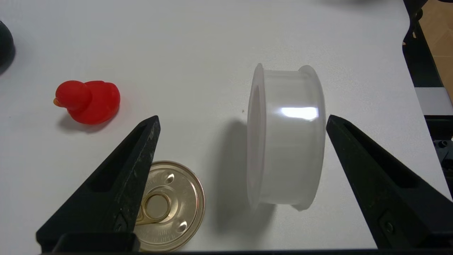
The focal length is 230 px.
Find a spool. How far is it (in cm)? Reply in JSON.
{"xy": [286, 141], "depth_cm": 12.7}
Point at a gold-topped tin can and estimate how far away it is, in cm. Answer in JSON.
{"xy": [170, 205], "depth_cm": 17.7}
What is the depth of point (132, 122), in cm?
23.5
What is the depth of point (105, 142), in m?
0.226
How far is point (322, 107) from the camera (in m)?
0.133
